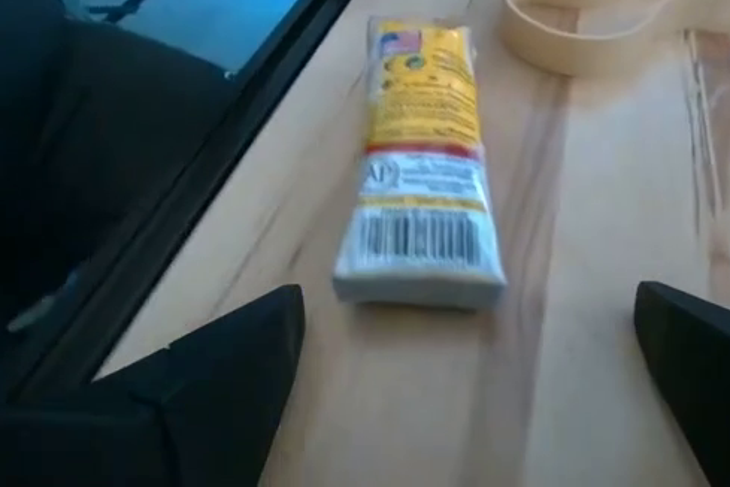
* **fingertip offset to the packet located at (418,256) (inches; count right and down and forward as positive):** [-0.5, -0.5, -0.2]
